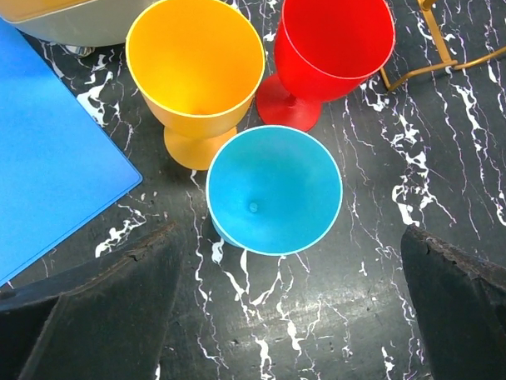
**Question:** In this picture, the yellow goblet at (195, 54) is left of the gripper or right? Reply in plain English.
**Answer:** Relative to my fingers, the yellow goblet at (195, 54) is on my left.

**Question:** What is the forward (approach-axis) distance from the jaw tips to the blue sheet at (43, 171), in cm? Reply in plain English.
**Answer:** Measured along the approach axis, the fingertips are short of the blue sheet at (43, 171) by 14.3 cm.

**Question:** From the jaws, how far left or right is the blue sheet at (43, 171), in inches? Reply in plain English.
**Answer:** The lateral offset of the blue sheet at (43, 171) from the gripper fingertips is 9.3 in to the left.

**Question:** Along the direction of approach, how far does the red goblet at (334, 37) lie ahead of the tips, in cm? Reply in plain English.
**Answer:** Along the tool axis, the red goblet at (334, 37) sits beyond the tool tip by 21.4 cm.

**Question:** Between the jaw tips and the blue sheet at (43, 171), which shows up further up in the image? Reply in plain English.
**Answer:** The blue sheet at (43, 171) is further up in the image.

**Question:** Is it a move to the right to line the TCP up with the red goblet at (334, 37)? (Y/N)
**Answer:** Y

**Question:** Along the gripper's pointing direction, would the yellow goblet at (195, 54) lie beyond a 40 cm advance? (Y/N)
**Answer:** N

